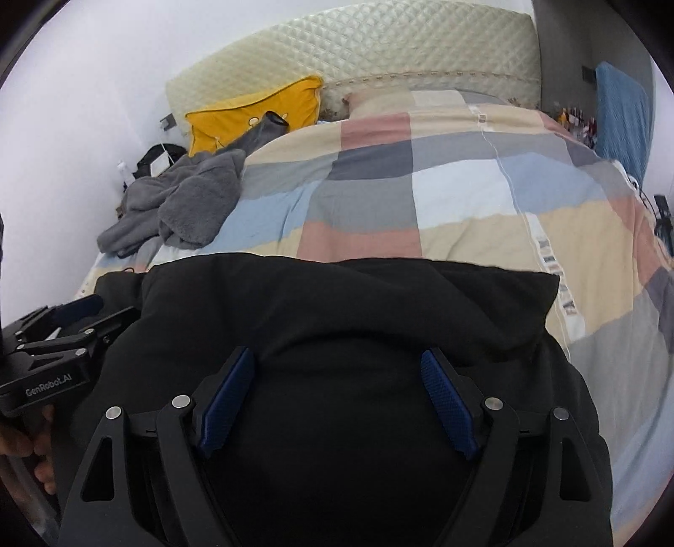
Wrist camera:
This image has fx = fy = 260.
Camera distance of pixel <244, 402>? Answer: 9.6 centimeters
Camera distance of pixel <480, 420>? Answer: 6.3 centimeters
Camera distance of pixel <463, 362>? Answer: 11.5 centimeters
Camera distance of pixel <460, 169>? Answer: 42.1 centimeters
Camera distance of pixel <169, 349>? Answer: 11.6 centimeters
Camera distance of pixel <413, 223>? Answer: 37.8 centimeters
